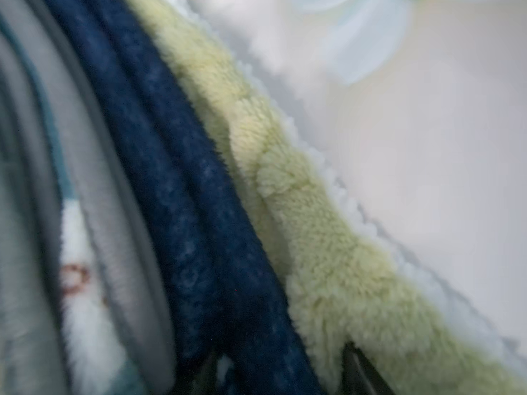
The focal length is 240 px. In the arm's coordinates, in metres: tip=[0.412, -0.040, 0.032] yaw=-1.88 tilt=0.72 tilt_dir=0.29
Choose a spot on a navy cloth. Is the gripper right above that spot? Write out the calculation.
Navy cloth: at (131, 77)
Spot straight below the gripper: (272, 349)
Gap right in the picture ~ -0.050 m
Gap up in the picture ~ 0.103 m
Picture right, in the arm's axes = (cos(yaw), sin(yaw)) = (cos(-1.88), sin(-1.88)) = (-0.304, -0.953)
Picture up, in the arm's axes = (-sin(yaw), cos(yaw)) = (0.953, -0.304)
Move = gap right * picture right + gap up * picture up = -0.050 * (-0.304, -0.953) + 0.103 * (0.953, -0.304) = (0.113, 0.016) m
Goal = tip + move = (0.412, -0.040) + (0.113, 0.016) = (0.525, -0.024) m
Distance to move = sqrt(0.113**2 + 0.016**2) = 0.114 m
Lined up (within 0.02 m)? 0.114 >= 0.02, so no
